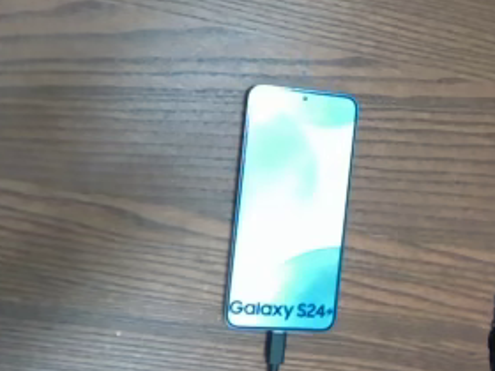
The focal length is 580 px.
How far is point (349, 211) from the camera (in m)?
0.394
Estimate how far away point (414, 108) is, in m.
0.403
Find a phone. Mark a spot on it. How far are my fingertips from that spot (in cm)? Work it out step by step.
Where the fingertips would meet: at (223, 319), depth ≈ 9.5 cm
Phone: at (301, 122), depth ≈ 37.6 cm
Ahead = object depth - fingertip depth = 37.6 - 9.5 = 28.1 cm
Right of the fingertips ≈ 4.8 cm
Down from the fingertips ≈ -2.9 cm
Distance = √(ahead² + right² + down²) = √(28.1² + 4.8² + (-2.9)²) = 28.7 cm
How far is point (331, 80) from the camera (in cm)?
39.0
